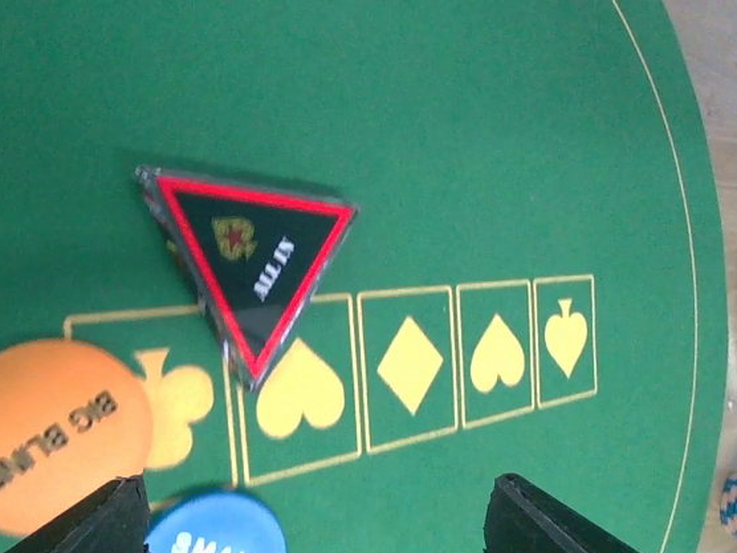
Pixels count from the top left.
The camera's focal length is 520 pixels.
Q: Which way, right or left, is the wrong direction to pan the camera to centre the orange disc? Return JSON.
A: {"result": "right"}
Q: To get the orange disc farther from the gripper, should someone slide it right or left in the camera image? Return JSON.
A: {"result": "left"}
